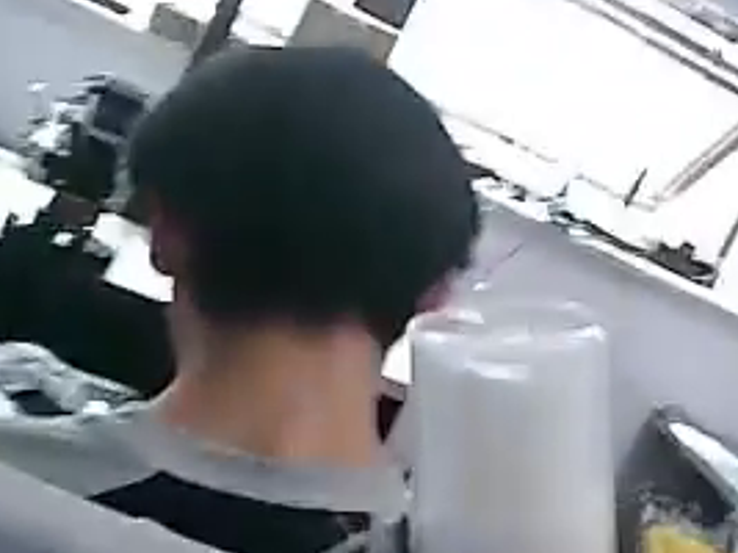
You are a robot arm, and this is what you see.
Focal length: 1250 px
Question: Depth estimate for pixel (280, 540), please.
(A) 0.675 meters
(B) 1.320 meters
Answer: A

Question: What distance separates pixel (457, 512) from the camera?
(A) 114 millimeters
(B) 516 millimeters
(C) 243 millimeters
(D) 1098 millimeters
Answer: A

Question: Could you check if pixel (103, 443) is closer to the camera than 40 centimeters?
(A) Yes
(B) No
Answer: B

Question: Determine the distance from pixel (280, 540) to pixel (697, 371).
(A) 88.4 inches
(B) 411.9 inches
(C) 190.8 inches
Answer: A

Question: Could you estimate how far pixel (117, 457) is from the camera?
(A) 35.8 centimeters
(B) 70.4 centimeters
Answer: B

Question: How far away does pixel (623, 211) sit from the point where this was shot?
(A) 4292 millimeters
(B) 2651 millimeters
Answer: B

